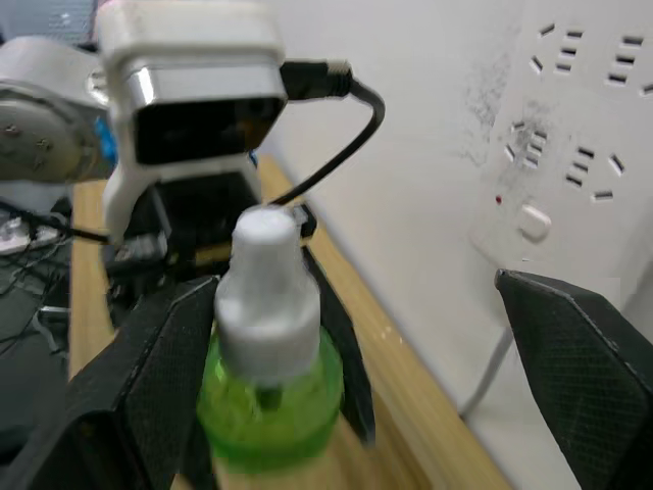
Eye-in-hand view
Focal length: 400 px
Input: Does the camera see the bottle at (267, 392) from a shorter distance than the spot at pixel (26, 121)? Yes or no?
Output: Yes.
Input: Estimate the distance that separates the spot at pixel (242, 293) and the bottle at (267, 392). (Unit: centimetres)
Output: It's about 2.8 centimetres.
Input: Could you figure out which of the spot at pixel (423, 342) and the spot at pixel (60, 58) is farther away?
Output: It's the spot at pixel (423, 342).
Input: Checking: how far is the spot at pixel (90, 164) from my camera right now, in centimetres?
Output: Somewhere near 21.5 centimetres.
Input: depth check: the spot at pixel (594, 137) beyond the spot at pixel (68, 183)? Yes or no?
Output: No.
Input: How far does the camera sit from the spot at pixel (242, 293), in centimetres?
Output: Estimated at 9.0 centimetres.
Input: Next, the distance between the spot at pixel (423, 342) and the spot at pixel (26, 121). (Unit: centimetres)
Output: ~38.6 centimetres
